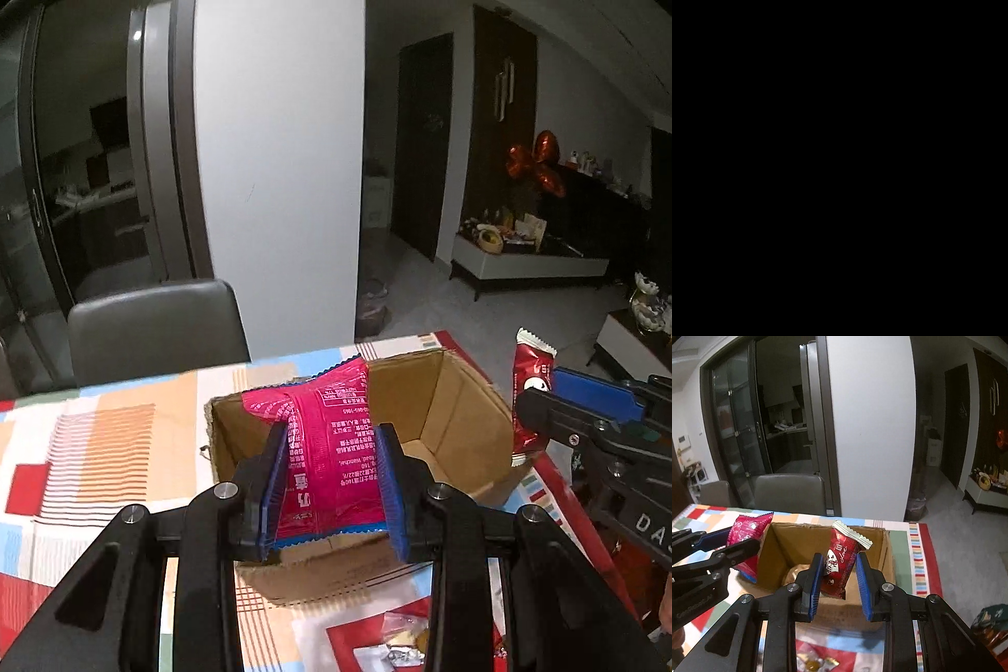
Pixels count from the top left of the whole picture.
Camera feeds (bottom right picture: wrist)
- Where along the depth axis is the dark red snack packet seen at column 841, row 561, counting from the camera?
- The dark red snack packet seen at column 841, row 561 sits about 12 cm away.
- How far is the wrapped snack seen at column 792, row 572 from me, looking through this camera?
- Estimated at 32 cm.
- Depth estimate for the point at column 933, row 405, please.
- Estimated at 239 cm.
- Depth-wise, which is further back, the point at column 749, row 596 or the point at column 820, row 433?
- the point at column 820, row 433
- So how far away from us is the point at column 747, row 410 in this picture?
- The camera is 119 cm from the point at column 747, row 410.
